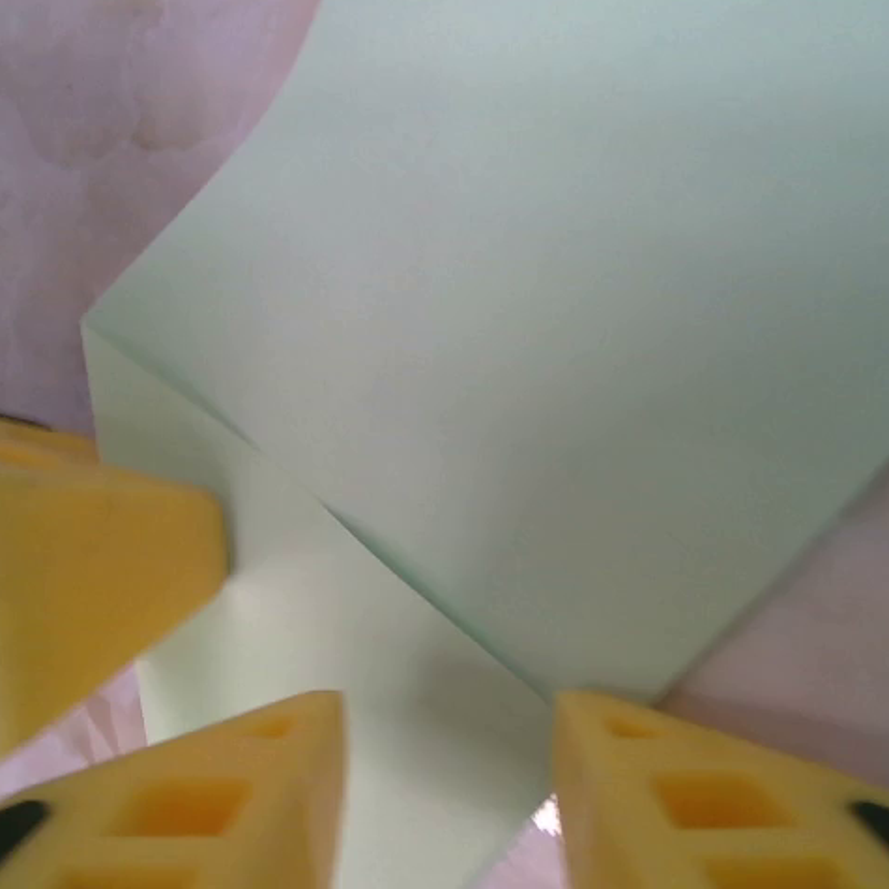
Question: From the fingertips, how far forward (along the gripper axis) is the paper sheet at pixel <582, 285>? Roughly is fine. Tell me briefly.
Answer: The paper sheet at pixel <582, 285>: 2 cm.

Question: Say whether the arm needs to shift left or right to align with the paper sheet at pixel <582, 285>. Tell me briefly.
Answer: It's right for the paper sheet at pixel <582, 285>.

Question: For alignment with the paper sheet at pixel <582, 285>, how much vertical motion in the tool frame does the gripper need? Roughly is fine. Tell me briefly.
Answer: Estimate: 5 cm up.

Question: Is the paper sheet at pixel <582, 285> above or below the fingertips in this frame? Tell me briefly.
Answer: In the frame, the paper sheet at pixel <582, 285> is above the fingertips.

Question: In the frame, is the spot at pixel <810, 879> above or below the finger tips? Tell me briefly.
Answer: The spot at pixel <810, 879> appears below the finger tips in the frame.

